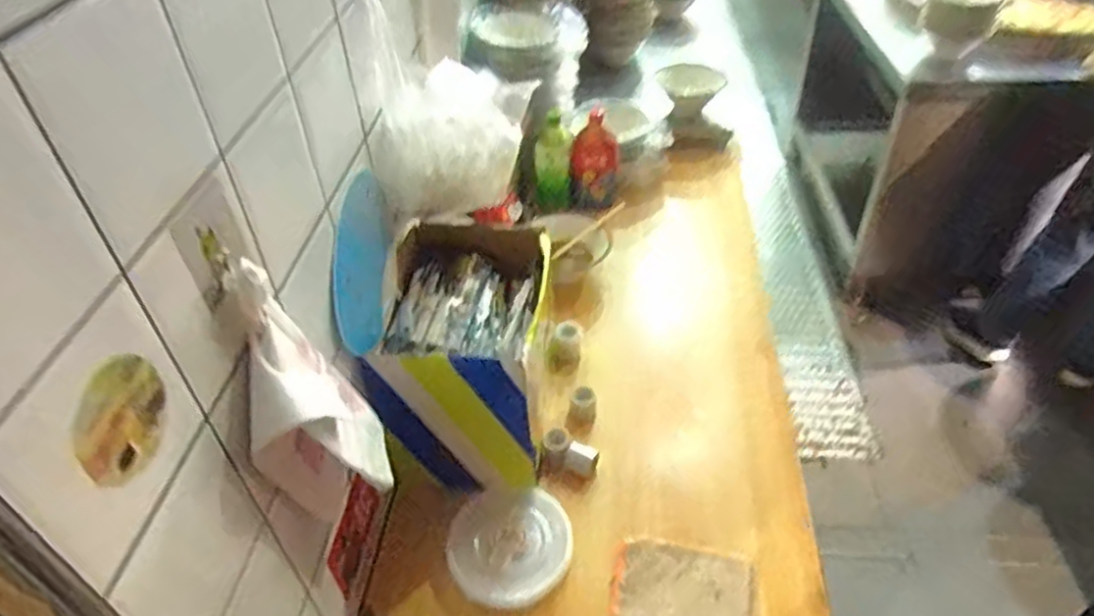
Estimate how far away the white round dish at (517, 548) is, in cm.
95.5
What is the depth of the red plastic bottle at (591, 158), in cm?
150.6
